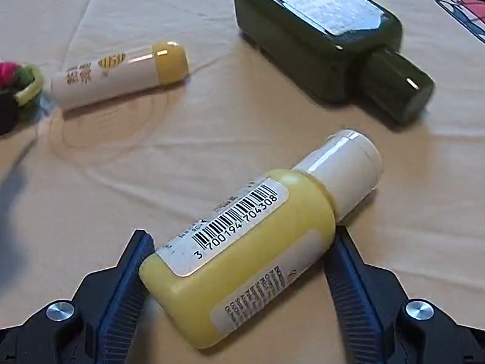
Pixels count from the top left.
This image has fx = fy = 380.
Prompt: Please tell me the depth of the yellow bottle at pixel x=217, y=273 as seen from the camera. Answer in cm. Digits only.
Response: 9.1

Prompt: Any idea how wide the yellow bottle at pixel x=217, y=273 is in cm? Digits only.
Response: 2.8

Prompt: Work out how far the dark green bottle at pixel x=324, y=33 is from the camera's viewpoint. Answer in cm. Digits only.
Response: 14.8

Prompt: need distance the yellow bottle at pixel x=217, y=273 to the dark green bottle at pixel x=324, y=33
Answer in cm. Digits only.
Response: 10.4

